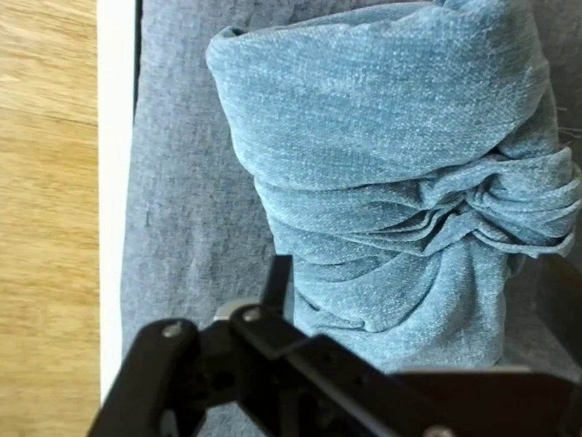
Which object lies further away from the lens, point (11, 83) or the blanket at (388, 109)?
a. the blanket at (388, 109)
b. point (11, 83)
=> b. point (11, 83)
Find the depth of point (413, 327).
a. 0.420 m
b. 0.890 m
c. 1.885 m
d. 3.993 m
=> a. 0.420 m
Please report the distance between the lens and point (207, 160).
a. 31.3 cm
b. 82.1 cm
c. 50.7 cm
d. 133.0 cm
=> c. 50.7 cm
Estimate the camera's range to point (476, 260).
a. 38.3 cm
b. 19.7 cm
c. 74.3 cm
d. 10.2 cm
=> a. 38.3 cm
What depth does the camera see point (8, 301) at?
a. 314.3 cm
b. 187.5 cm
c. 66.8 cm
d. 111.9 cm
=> d. 111.9 cm
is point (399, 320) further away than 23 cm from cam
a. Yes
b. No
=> a. Yes
